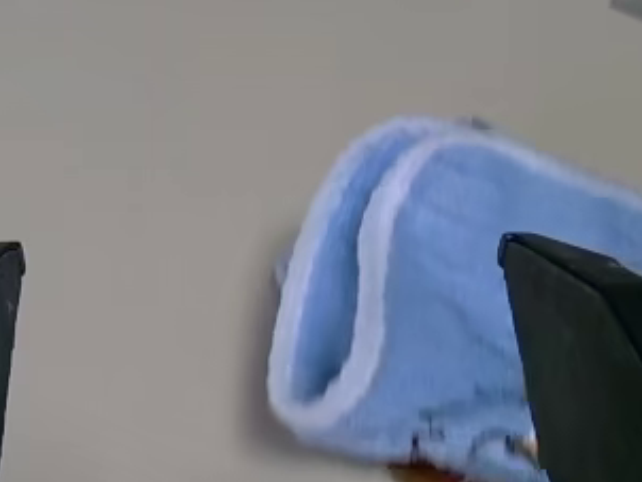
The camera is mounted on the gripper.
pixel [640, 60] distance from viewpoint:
462 mm
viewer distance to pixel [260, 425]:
255 mm
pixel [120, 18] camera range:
411 mm
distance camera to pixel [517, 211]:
270 mm
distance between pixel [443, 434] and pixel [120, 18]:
271 mm
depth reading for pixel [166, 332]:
274 mm
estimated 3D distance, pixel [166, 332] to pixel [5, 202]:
85 mm
